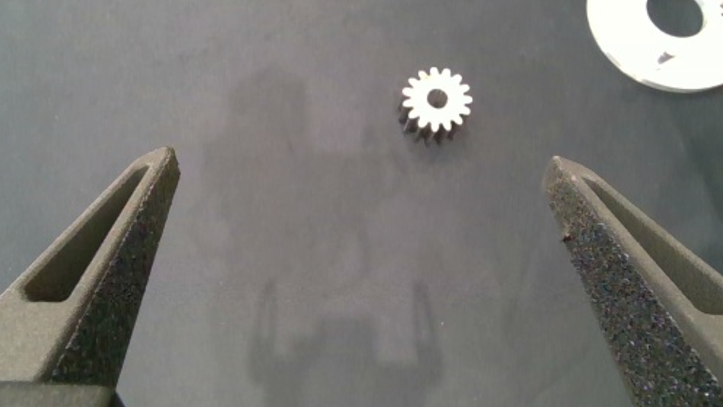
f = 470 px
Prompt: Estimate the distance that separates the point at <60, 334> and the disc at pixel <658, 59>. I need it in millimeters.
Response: 450 millimeters

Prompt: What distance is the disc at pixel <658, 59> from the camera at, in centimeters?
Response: 39.2 centimeters

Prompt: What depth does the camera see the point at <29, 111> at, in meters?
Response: 0.358 meters

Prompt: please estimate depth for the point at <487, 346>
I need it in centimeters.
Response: 34.9 centimeters

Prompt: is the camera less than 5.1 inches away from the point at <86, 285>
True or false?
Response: True

